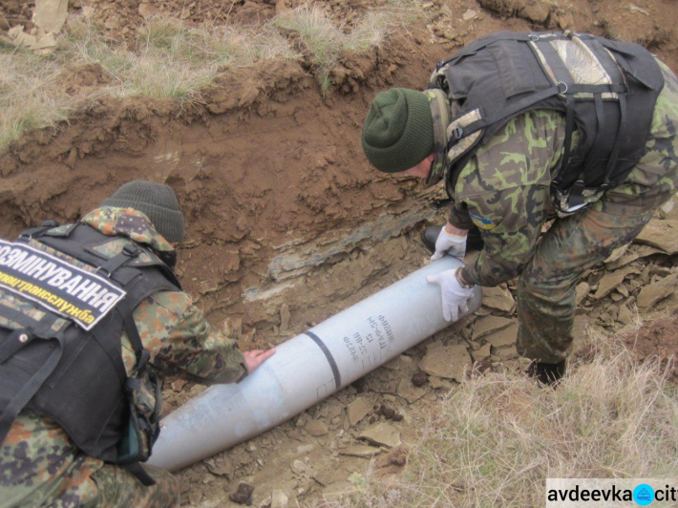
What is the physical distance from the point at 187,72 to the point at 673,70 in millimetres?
4756

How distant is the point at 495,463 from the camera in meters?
2.79

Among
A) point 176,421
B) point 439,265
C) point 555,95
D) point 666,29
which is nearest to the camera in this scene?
point 555,95

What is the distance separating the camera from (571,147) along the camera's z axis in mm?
2881

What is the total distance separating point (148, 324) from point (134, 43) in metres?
2.93

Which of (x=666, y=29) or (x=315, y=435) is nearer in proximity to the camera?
(x=315, y=435)

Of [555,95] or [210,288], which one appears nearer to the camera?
[555,95]

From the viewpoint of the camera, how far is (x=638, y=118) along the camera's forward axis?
286 centimetres

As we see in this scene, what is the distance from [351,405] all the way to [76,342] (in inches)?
87.9

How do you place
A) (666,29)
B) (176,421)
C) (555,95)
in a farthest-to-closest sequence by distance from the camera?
(666,29) → (176,421) → (555,95)

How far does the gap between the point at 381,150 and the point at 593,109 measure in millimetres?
1062

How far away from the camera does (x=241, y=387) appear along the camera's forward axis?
353 cm

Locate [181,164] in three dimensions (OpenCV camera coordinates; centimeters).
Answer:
(-111, -63, 404)

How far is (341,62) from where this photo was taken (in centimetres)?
441

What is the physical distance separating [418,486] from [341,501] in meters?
0.40

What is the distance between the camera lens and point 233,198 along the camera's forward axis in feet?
14.0

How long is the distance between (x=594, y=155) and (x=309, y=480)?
2495mm

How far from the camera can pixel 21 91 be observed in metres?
3.95

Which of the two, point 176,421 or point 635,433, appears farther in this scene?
point 176,421

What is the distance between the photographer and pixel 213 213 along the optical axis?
421 centimetres

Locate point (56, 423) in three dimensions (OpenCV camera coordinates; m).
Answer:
(-1.12, 0.67, 2.26)

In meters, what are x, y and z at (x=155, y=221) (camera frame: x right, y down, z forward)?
(-0.91, -0.16, 2.83)

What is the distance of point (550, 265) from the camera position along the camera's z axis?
3303 millimetres
